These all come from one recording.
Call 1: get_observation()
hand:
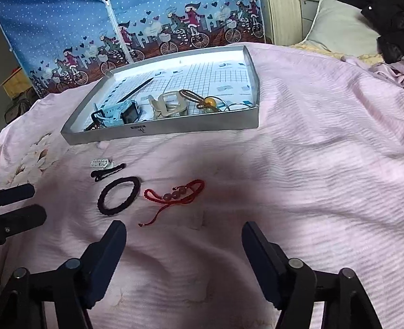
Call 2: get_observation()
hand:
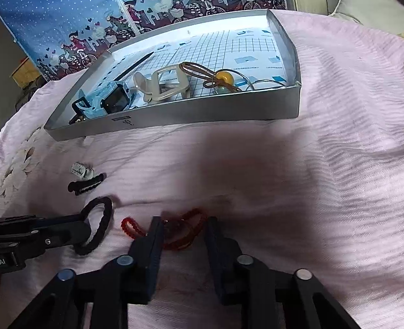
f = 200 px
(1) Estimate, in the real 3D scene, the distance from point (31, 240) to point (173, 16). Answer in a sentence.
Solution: It comes to 99.3 cm.
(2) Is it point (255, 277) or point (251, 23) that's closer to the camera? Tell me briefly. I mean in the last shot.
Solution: Going with point (255, 277).
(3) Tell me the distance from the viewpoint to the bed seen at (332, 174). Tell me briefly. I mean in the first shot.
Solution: Depth: 17.0 cm.
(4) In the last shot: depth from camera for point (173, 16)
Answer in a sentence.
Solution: It's about 73.8 cm away.
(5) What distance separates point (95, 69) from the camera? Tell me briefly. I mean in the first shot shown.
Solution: 93.7 cm or so.
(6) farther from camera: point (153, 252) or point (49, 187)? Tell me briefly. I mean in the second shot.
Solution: Probably point (49, 187).
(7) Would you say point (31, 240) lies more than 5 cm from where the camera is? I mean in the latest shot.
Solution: yes
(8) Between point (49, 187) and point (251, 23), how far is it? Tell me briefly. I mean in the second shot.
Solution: roughly 39.3 cm
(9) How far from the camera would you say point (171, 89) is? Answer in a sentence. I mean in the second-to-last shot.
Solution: Its depth is about 35.4 cm.
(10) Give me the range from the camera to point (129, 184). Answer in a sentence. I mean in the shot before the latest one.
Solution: I'd estimate 21.7 cm.
